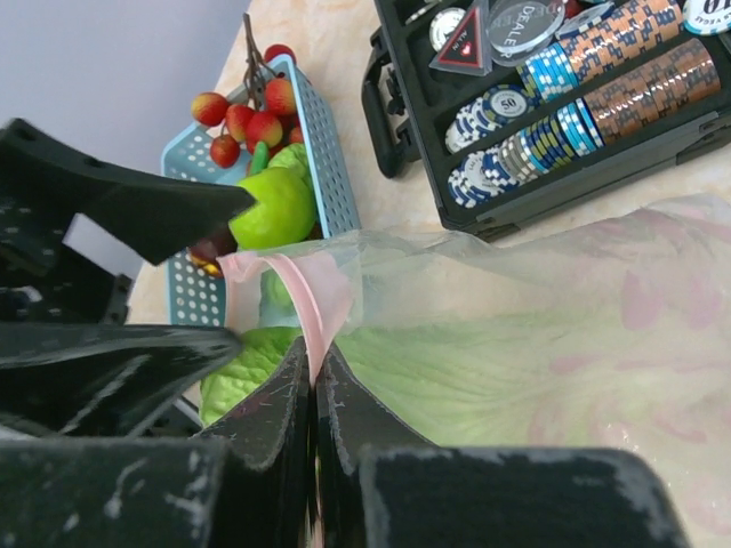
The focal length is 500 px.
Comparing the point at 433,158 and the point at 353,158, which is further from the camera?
the point at 353,158

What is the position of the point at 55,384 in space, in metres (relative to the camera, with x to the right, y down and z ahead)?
(-0.118, 0.042, 0.177)

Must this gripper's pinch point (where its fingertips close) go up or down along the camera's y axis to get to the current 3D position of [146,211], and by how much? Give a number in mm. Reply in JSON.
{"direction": "up", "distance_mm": 54}

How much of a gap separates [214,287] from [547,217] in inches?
13.81

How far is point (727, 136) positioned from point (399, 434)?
14.24 inches

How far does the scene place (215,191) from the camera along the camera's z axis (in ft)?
0.805

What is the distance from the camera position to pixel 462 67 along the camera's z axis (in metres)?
0.430

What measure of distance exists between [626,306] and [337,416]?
0.312 metres

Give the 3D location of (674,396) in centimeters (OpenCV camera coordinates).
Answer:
(19.4, 7.8, 32.4)

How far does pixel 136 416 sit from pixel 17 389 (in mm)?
46

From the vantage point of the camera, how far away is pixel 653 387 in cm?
32.7

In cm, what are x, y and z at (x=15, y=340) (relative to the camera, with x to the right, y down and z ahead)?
(-12.1, 2.3, 16.0)

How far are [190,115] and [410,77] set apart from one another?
0.452 m

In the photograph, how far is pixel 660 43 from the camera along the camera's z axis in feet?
1.123

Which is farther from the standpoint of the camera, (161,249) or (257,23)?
(257,23)

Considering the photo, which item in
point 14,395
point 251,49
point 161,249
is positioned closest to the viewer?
point 14,395

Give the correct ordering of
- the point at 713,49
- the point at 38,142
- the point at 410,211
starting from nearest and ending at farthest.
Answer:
the point at 38,142 < the point at 713,49 < the point at 410,211

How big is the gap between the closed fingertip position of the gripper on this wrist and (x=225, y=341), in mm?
52

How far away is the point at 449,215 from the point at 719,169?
18.2 centimetres

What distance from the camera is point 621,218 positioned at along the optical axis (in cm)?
36.9

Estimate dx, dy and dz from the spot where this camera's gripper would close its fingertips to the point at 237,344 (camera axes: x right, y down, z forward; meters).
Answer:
(-0.034, 0.005, 0.037)

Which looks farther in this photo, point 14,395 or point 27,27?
point 27,27

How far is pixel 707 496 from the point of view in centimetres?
30.7

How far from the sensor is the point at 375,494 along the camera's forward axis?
3.3 centimetres

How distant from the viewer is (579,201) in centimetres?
38.2

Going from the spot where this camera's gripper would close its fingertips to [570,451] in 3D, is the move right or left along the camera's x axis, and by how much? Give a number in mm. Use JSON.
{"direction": "right", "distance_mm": 29}

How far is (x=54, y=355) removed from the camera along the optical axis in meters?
0.162
